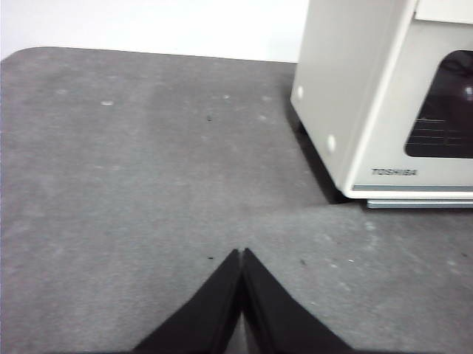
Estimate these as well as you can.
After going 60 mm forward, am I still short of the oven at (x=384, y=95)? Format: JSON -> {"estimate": true}
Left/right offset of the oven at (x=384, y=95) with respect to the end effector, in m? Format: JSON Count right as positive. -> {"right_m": 0.104}
